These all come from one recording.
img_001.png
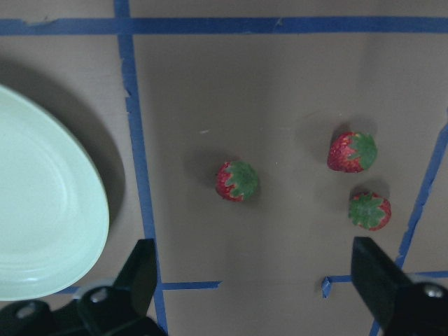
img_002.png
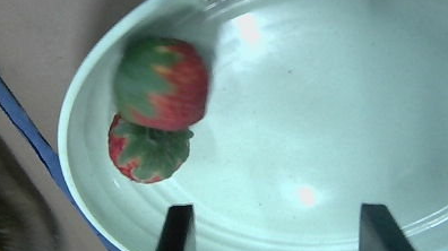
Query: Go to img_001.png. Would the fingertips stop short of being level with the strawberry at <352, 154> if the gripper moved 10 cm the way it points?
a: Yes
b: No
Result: b
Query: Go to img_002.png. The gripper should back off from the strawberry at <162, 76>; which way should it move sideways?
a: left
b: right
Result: b
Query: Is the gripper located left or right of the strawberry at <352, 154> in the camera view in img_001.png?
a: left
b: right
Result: a
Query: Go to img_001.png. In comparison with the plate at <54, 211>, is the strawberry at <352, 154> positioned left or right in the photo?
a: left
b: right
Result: b
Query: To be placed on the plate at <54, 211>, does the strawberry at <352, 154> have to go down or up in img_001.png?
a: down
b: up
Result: a
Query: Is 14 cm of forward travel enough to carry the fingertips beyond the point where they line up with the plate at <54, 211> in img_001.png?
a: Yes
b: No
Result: a
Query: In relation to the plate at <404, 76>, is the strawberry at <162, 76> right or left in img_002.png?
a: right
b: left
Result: b
